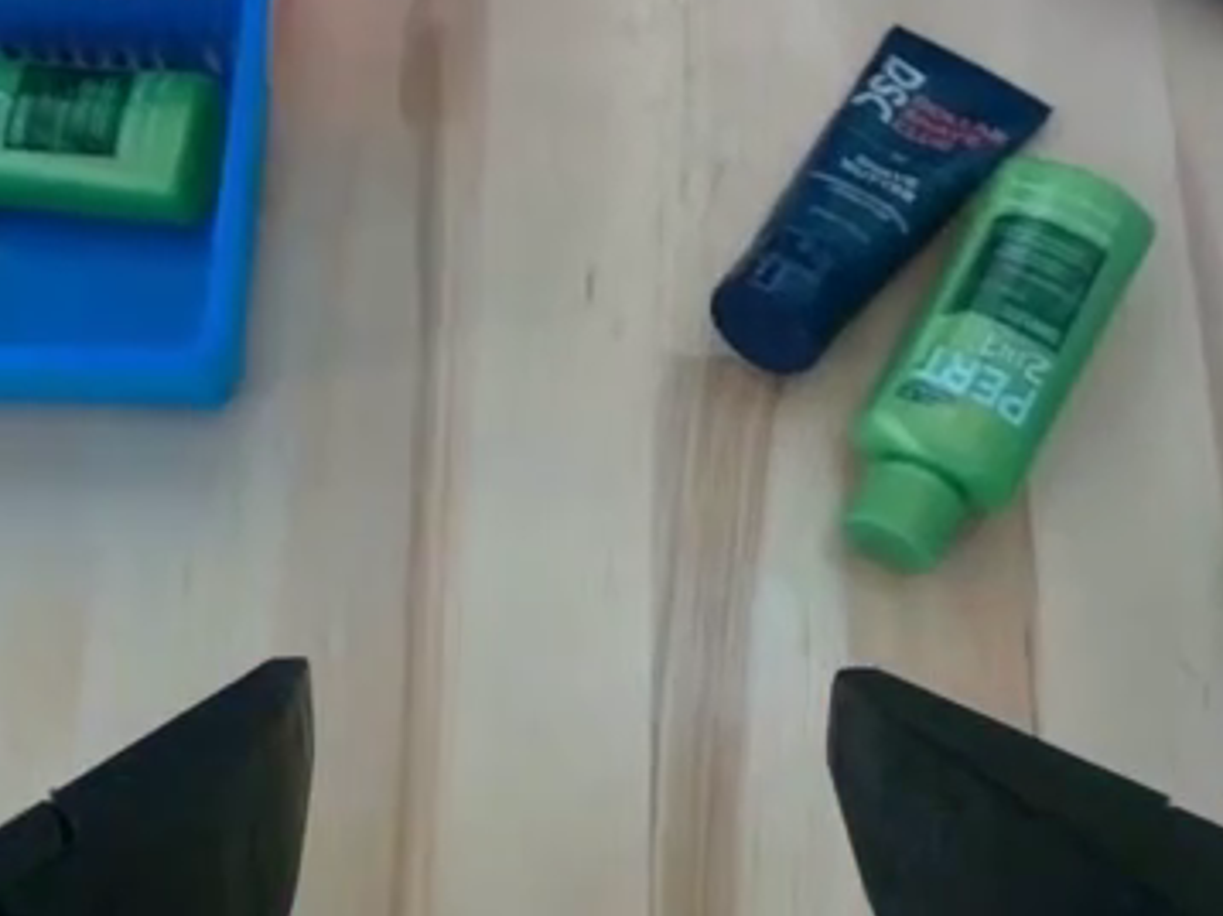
Prompt: Turn this photo 90° to the right: does the bright green bottle near (11, 135) end up above or below the dark tube?
A) above
B) below
Response: A)

Prompt: If the dark tube were mistakenly moved to exactly where the bright green bottle near (11, 135) is, would it shift to the right or left?
A) left
B) right
Response: A)

